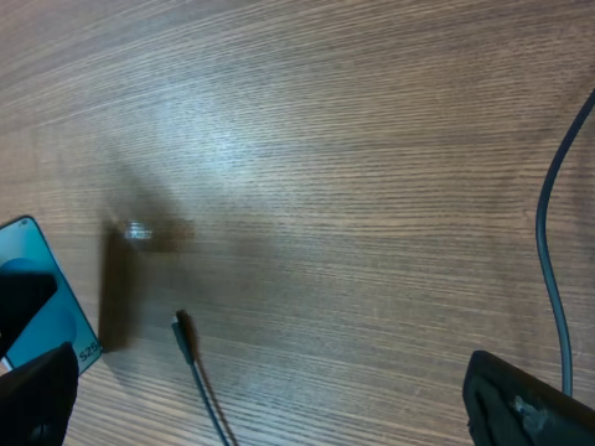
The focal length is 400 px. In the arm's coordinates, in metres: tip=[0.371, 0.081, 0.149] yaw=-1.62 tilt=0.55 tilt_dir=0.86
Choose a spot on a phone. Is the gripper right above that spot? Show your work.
Phone: pixel (6, 252)
Where the gripper would land: (390, 257)
Gap right in the image ≈ -0.261 m
Gap up in the image ≈ -0.009 m
Image right, in the arm's axes = (cos(yaw), sin(yaw)) = (cos(-1.62), sin(-1.62)) = (-0.049, -0.999)
Image up, in the arm's axes = (-sin(yaw), cos(yaw)) = (0.999, -0.049)
Move = gap right * image right + gap up * image up = -0.261 * (-0.049, -0.999) + (-0.009) * (0.999, -0.049) = (0.004, 0.261) m
Target = tip + move = (0.371, 0.081) + (0.004, 0.261) = (0.375, 0.342) m
Length of the move = sqrt(0.004^2 + 0.261^2) = 0.261 m
Lined up (within 0.02 m)? 0.261 >= 0.02, so no
